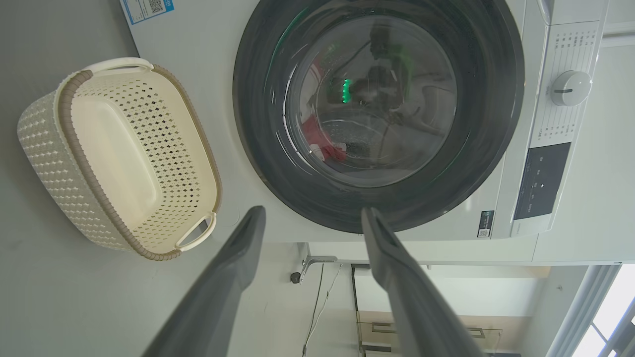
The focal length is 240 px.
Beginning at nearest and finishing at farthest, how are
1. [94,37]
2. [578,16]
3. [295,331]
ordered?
[578,16] < [94,37] < [295,331]

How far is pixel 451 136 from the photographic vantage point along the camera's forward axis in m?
0.434

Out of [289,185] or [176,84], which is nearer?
[176,84]

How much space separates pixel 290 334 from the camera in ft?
4.242

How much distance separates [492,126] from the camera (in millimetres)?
393

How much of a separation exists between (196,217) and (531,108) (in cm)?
65.2

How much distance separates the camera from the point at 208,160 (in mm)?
487

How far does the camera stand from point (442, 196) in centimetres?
45.1

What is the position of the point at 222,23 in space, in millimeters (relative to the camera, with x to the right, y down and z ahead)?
(-166, -293, 410)

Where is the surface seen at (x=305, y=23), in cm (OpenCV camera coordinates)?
(-2.0, -27.4, 38.7)

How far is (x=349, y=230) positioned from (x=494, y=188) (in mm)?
295

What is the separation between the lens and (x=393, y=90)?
464 mm

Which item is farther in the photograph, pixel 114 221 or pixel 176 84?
pixel 176 84

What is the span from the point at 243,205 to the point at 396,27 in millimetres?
458

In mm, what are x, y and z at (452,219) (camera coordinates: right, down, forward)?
(280, 59, 501)

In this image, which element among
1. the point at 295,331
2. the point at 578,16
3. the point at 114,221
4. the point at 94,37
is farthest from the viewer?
the point at 295,331

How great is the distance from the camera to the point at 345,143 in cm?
53.1

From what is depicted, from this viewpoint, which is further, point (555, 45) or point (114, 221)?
point (555, 45)

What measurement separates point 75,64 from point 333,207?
1.757ft

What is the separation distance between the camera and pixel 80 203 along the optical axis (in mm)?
275

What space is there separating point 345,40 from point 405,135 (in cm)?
20.9

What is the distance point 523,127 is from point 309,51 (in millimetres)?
400

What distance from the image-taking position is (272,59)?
15.79 inches
